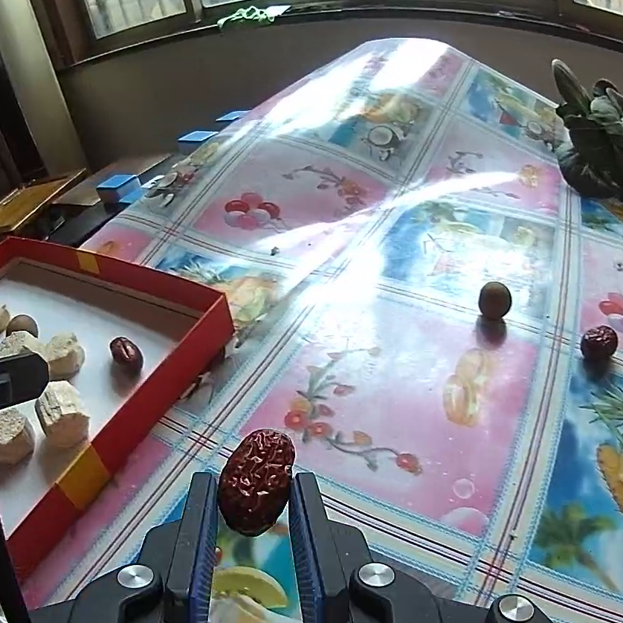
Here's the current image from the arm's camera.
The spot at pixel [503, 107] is 4 cm above the table.
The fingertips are 7 cm off the table.
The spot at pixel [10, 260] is 2 cm above the table.
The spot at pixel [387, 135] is 3 cm above the table.
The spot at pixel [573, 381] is 0 cm above the table.
